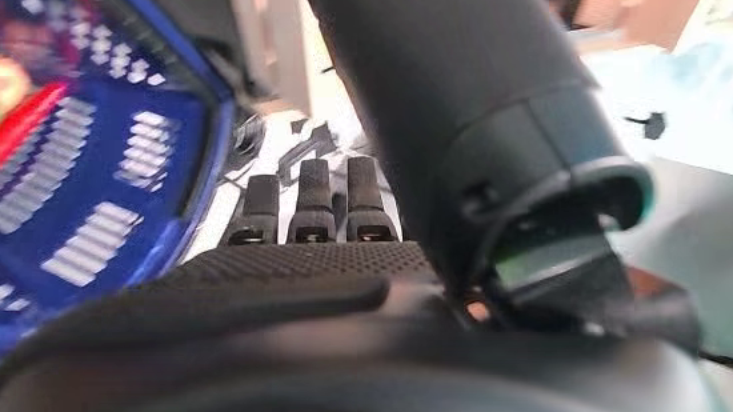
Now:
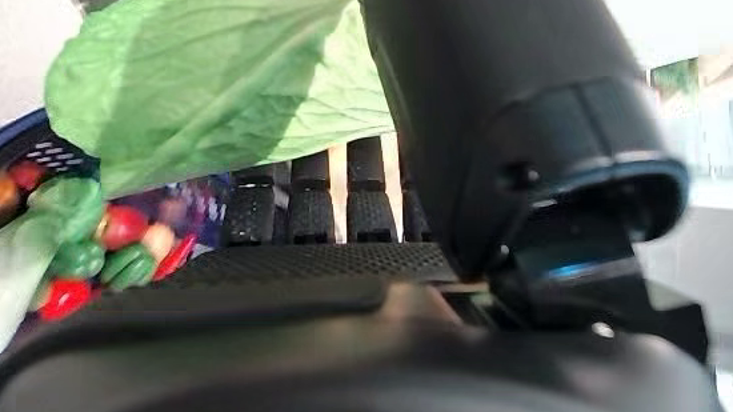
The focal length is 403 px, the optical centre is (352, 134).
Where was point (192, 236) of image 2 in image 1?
[60, 85]
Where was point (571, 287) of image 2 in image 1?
on the gripper
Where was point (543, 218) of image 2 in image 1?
on the gripper
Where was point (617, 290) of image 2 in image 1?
on the gripper
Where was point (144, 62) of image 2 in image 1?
out of view
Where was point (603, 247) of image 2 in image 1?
on the gripper
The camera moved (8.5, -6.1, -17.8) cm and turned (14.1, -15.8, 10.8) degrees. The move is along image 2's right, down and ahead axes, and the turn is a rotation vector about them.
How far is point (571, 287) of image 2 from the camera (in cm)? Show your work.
In image 1: it moves with the camera, so can't triangulate
Depth ≈ 4.8 cm
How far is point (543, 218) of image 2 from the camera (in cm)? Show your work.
In image 1: it moves with the camera, so can't triangulate
Depth ≈ 5.1 cm
